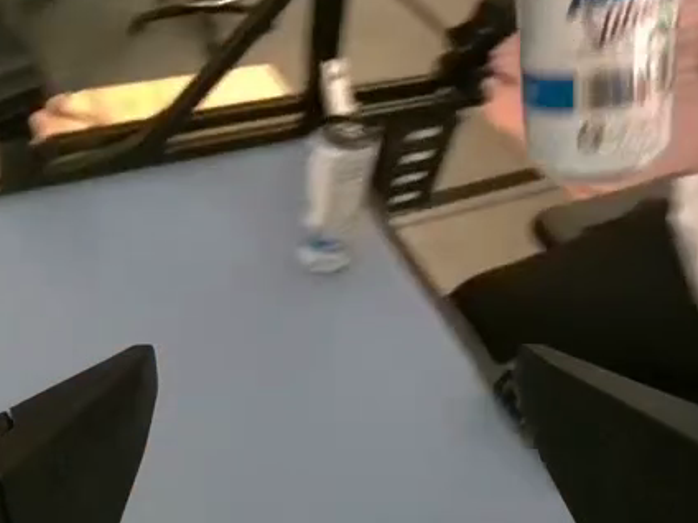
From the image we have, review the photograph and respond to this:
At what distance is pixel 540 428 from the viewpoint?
3.99 inches

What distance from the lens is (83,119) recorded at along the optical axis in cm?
61.2

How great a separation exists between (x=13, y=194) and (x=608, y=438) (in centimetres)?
66.3

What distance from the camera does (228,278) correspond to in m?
0.576

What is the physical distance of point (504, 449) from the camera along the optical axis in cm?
50.0

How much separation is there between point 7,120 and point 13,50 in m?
0.070

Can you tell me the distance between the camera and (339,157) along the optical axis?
1.560 feet

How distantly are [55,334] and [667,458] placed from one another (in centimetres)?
51.5

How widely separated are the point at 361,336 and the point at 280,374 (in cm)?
9.7

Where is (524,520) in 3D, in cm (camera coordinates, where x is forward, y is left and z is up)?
(45.7, -14.5, -21.7)

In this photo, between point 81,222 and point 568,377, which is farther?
point 81,222

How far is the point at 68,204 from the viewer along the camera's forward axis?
59.7cm

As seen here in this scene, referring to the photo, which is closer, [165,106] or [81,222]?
[81,222]

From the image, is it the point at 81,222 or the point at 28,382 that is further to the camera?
the point at 81,222

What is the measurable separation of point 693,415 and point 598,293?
0.640 m

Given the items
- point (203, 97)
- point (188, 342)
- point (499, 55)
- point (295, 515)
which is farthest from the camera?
point (499, 55)

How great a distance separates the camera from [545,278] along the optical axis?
0.707m

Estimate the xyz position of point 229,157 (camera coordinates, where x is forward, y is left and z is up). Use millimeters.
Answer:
(722, 165, 143)

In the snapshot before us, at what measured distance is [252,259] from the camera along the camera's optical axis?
601 millimetres

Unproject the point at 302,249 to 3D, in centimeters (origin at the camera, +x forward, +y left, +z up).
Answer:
(58.6, 5.3, 1.3)

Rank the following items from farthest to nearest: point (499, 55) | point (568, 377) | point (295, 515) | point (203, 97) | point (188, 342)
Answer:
point (499, 55)
point (203, 97)
point (188, 342)
point (295, 515)
point (568, 377)

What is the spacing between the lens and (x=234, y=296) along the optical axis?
0.560 m

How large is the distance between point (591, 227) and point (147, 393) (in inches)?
29.58
